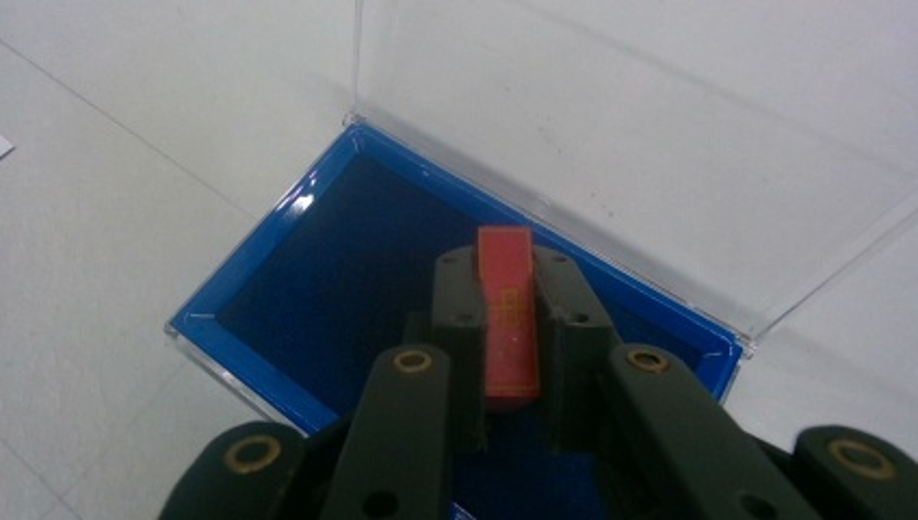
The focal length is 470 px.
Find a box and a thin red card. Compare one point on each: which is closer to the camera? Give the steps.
Box: at (328, 269), depth ≈ 13.5 cm
Thin red card: at (509, 315), depth ≈ 9.1 cm
Compare the depths: 9.1 < 13.5
Answer: thin red card
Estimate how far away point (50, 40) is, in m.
0.191
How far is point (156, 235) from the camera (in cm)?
15.7
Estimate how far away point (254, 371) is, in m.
0.123
